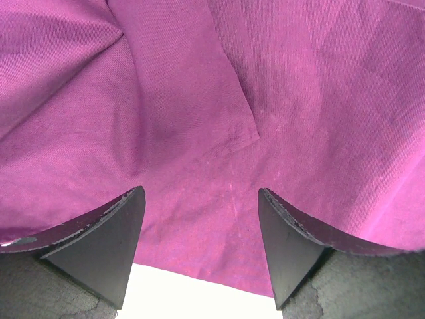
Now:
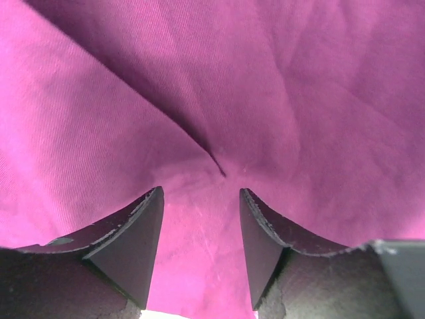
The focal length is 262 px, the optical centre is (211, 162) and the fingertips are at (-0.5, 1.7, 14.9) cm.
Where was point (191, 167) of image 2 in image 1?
[237, 123]
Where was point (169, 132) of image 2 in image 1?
[230, 93]
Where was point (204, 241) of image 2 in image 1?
[231, 199]
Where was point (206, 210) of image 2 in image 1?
[237, 168]
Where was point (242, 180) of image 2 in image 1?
[273, 139]
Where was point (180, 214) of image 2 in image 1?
[216, 172]
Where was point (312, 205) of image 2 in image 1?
[328, 154]
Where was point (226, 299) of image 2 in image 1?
[244, 254]
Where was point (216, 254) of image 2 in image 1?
[240, 211]
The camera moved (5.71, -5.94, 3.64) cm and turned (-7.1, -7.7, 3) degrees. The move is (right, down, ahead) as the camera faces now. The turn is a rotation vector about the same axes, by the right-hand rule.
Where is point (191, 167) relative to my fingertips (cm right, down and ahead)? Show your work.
Same point in image 1: (237, 123)
Lens distortion: small
Corrected for the turn = (237, 123) rotated by (7.1, 7.7, -3) degrees = (271, 85)
Parallax in y = 85 - 167 = -82 px
Pixels from centre = 85 - 162 = -77 px
Depth = (focal length · move down - pixels from centre · move ahead) / parallax = (262 · (-5.94) - (-77) · 3.64) / (-82) = (-1556.28 - (-280.28)) / (-82) = -1276 / (-82) = 15.6 cm
Right of the camera = (x - centre x) · depth / focal length = (191 - 211) · 15.6 / 262 = -1.2 cm
Down from the camera = (y - centre y) · depth / focal length = (167 - 162) · 15.6 / 262 = 0.3 cm
From the fingertips = (right, down, depth) - fingertips = (-1.2, 0.3, 15.6) - (-0.5, 1.7, 14.9) = (-0.7, -1.4, 0.7) cm
Is that point where the fingertips would close? no
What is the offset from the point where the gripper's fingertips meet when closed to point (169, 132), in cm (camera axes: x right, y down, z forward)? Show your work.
Same point in image 1: (230, 93)
Lens distortion: small
Corrected for the turn = (230, 93) rotated by (7.1, 7.7, -3) degrees = (263, 53)
Parallax in x = 263 - 169 = 94 px
Pixels from centre = 263 - 211 = 52 px
Depth = (focal length · move right - pixels from centre · move ahead) / parallax = (262 · 5.71 - 52 · 3.64) / 94 = (1496.02 - 189.28) / 94 = 1306.74 / 94 = 13.9 cm
Right of the camera = (x - centre x) · depth / focal length = (169 - 211) · 13.9 / 262 = -2.2 cm
Down from the camera = (y - centre y) · depth / focal length = (132 - 162) · 13.9 / 262 = -1.6 cm
From the fingertips = (right, down, depth) - fingertips = (-2.2, -1.6, 13.9) - (-0.5, 1.7, 14.9) = (-1.7, -3.3, -1.0) cm
Is that point where the fingertips would close? no
